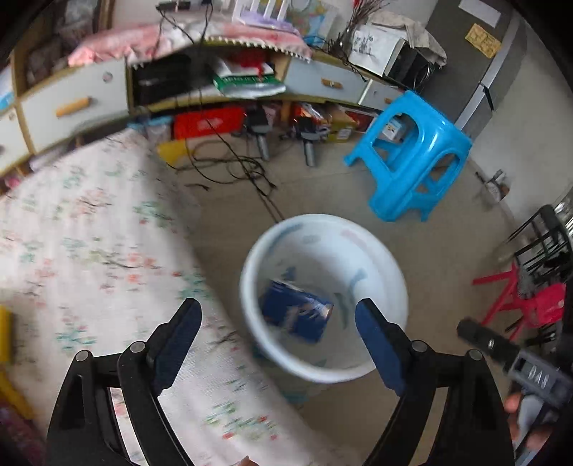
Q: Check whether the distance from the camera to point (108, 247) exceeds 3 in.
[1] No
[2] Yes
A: 2
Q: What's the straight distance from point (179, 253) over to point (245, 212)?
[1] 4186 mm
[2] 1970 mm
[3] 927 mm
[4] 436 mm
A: 4
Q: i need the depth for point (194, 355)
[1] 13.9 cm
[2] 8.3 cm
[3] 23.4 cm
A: 1
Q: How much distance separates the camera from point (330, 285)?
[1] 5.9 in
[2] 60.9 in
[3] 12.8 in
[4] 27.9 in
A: 3
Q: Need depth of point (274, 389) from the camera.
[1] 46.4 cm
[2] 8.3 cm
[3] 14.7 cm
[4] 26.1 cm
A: 3
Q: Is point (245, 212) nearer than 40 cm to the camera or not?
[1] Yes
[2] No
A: 2
